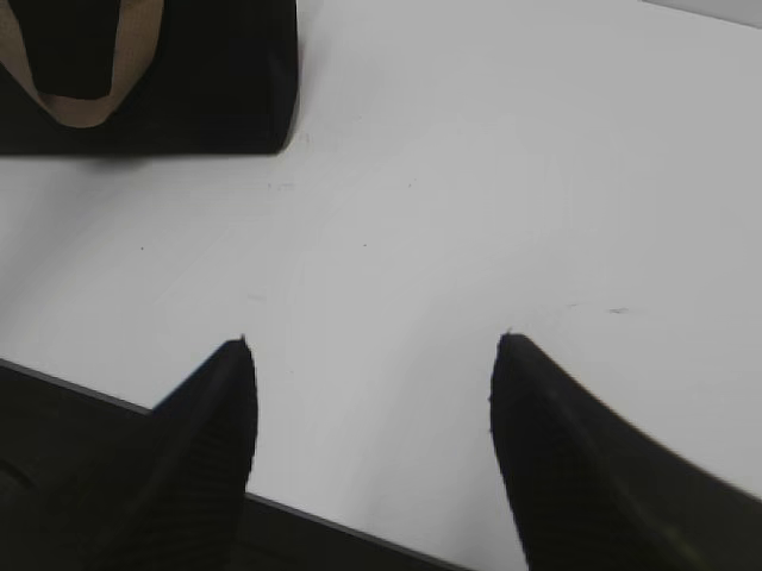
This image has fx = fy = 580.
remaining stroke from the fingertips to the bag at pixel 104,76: 323 millimetres.
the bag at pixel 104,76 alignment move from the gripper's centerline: Left by 180 millimetres, up by 23 millimetres.
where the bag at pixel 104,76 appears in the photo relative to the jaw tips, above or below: Above.
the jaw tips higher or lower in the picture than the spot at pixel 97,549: Higher.
